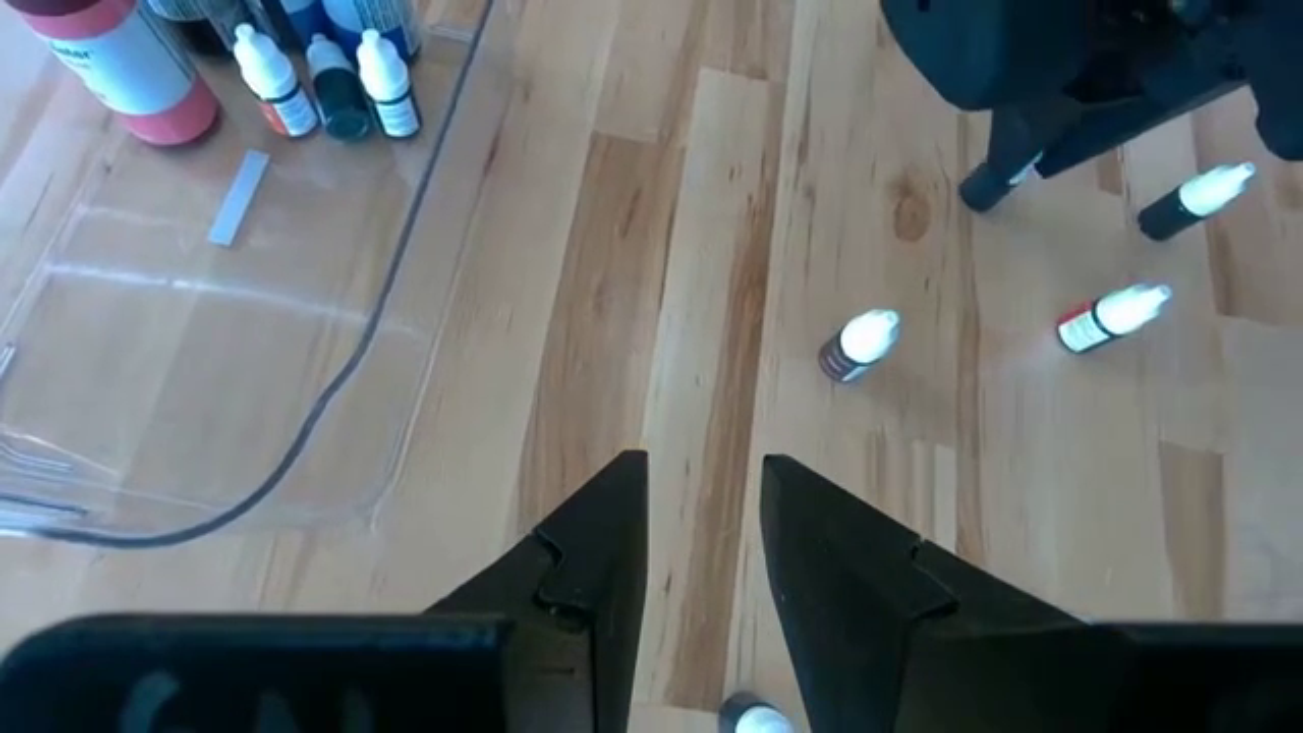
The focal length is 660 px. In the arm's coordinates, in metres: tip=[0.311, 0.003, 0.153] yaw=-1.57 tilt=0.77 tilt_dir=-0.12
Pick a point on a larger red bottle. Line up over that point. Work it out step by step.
Larger red bottle: pixel (115, 43)
Going straight down, the gripper lands at: (637, 583)
Offset right in the image ~ -0.189 m
Offset up in the image ~ 0.167 m
Image right, in the arm's axes = (cos(yaw), sin(yaw)) = (cos(-1.57), sin(-1.57)) = (0.001, -1.000)
Image up, in the arm's axes = (-sin(yaw), cos(yaw)) = (1.000, 0.001)
Move = offset right * image right + offset up * image up = -0.189 * (0.001, -1.000) + 0.167 * (1.000, 0.001) = (0.167, 0.189) m
New position = tip + move = (0.311, 0.003) + (0.167, 0.189) = (0.478, 0.192) m
Length of the move = sqrt(0.167**2 + 0.189**2) = 0.252 m
Lined up before the move (within 0.02 m)? 0.252 >= 0.02, so no
